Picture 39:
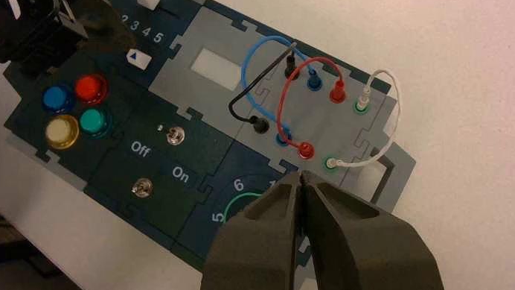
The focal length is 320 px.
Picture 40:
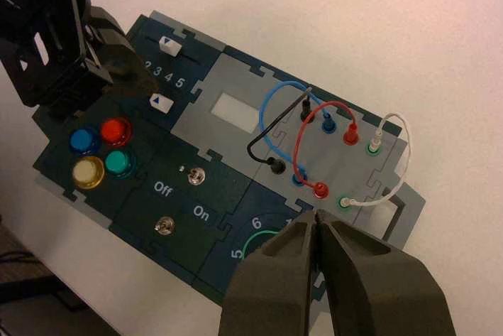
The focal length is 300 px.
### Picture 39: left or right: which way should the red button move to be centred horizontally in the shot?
right

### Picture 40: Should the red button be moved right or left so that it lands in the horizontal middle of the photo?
right

